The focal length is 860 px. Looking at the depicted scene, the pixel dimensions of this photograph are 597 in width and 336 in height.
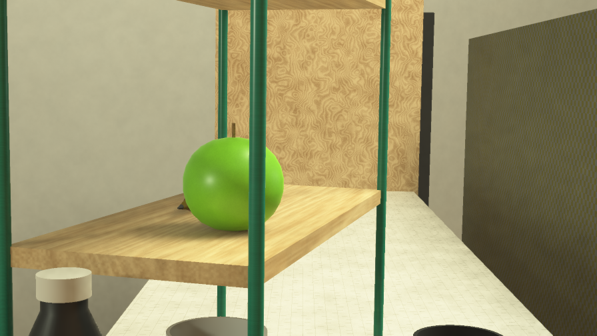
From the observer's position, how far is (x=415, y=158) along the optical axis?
235.5 cm

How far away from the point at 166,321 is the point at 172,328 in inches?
14.96

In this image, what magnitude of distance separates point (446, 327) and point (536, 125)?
104.9cm

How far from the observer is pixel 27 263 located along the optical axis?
1.743ft

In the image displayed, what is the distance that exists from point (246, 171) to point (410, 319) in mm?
597

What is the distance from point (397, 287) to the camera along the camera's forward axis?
1.271 meters

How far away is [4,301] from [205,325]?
0.770ft

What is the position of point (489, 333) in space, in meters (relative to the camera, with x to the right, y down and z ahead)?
(0.147, 0.127, 0.662)

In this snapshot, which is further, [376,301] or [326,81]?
[326,81]

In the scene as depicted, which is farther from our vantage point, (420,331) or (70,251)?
(420,331)

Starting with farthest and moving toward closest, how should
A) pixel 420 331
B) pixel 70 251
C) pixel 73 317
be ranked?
1. pixel 420 331
2. pixel 70 251
3. pixel 73 317

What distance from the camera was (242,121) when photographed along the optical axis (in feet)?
7.701

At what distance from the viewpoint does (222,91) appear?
86.9 centimetres

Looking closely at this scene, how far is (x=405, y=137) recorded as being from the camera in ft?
7.706

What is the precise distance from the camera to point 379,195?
826mm

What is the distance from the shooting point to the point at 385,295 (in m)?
1.223

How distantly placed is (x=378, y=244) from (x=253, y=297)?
368 millimetres

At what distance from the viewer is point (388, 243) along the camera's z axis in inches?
63.40

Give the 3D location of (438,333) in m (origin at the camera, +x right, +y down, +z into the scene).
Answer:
(0.110, 0.129, 0.673)

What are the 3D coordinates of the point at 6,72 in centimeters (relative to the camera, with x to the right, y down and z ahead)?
(-17.7, -5.8, 52.3)

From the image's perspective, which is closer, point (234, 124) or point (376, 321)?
point (234, 124)

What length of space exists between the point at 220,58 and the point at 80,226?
1.010 feet

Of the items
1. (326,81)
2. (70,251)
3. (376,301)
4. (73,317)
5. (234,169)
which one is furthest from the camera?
(326,81)
